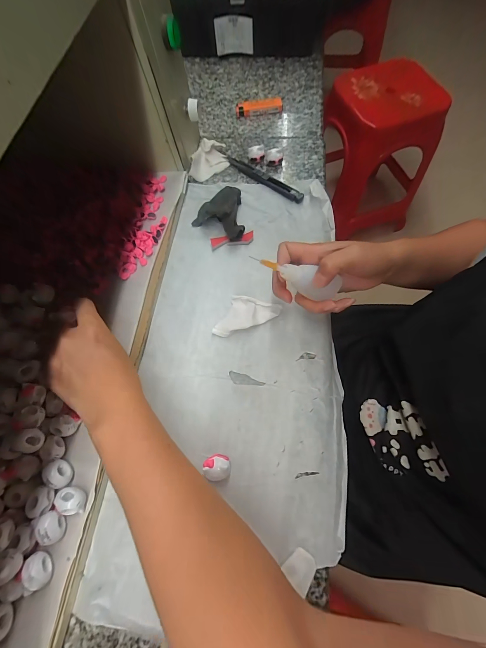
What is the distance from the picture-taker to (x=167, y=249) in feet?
1.181

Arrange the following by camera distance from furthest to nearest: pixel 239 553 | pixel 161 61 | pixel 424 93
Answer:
pixel 424 93
pixel 161 61
pixel 239 553

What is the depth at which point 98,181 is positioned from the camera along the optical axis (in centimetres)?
39.2

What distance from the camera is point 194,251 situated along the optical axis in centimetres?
37.3

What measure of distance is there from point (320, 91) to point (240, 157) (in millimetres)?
231

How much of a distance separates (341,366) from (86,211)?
1.367 feet

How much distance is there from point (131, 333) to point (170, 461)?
159 mm

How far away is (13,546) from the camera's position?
22.8 cm

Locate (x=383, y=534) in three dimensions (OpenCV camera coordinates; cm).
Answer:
(15.9, 23.9, 30.9)

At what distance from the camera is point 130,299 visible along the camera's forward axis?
1.094ft

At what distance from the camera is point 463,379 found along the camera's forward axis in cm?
19.2

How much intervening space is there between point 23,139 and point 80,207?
14.0 centimetres

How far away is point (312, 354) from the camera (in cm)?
30.9

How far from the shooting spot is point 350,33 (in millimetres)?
1413

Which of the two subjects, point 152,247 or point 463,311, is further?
point 152,247

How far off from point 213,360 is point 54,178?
353 mm

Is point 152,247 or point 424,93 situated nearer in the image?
point 152,247

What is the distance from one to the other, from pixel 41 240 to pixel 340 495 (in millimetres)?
460

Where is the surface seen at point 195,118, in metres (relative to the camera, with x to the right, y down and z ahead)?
(-0.068, -0.291, 0.386)

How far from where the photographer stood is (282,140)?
44.7 centimetres

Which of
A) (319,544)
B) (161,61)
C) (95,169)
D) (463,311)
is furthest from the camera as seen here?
(95,169)

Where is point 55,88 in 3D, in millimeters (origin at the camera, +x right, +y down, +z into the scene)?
(-237, -298, 344)
